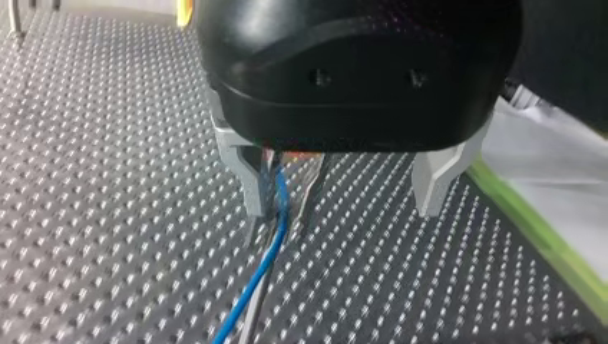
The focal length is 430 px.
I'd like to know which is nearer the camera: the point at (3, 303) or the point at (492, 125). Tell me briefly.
Going with the point at (3, 303).
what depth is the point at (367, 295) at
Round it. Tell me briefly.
I'd say 14 in.
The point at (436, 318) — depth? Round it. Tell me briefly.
Looks like 14 in.
